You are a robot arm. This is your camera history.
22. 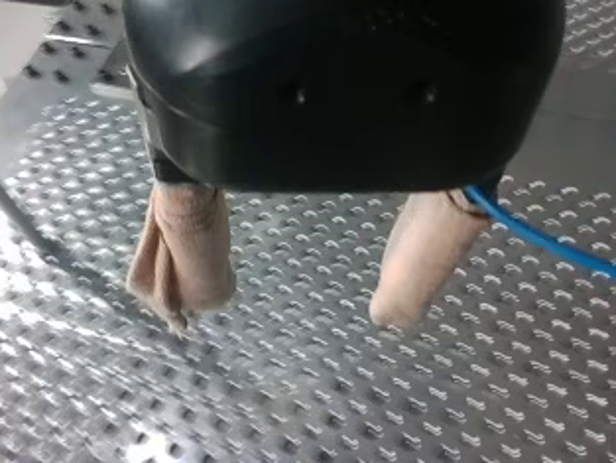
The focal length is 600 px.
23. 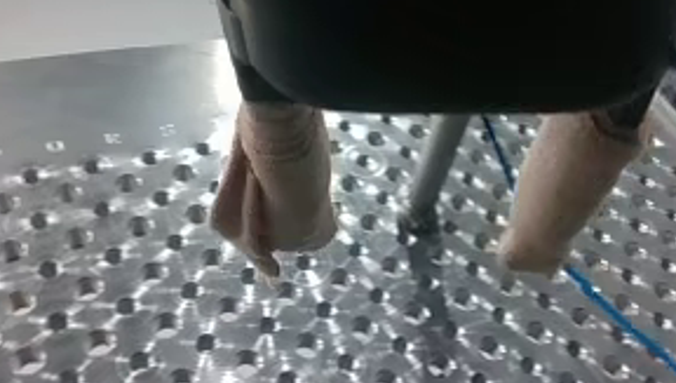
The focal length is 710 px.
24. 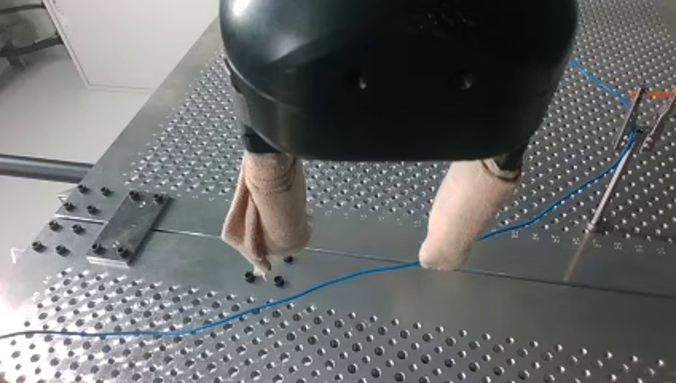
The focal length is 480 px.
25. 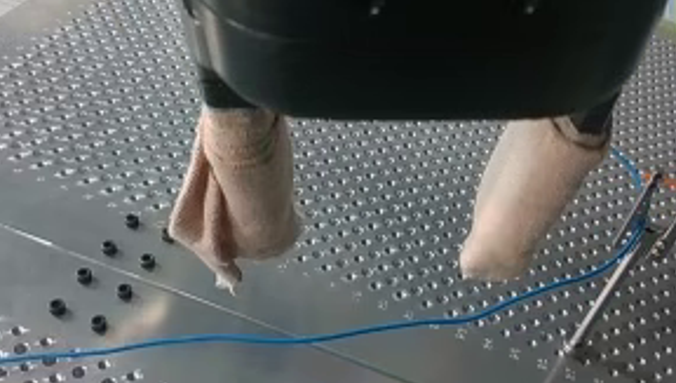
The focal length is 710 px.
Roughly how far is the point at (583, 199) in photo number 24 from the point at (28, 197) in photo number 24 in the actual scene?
Somewhere around 67.0 in.

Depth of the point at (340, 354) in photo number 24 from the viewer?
Estimated at 16.7 in.

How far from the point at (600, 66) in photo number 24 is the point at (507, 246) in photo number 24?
I get 15.6 in.

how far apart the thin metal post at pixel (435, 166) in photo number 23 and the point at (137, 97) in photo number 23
My estimate is 5.0 in.

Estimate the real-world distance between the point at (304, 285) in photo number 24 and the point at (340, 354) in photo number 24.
Estimated: 3.2 in.

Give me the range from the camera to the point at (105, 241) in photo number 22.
16.0 in.

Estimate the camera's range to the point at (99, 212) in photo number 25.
It's about 21.3 in away.

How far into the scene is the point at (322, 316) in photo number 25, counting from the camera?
The depth is 19.8 in.

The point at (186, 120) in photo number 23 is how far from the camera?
The camera is 11.4 in from the point at (186, 120) in photo number 23.

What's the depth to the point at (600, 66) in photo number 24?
That's 28.3 in.

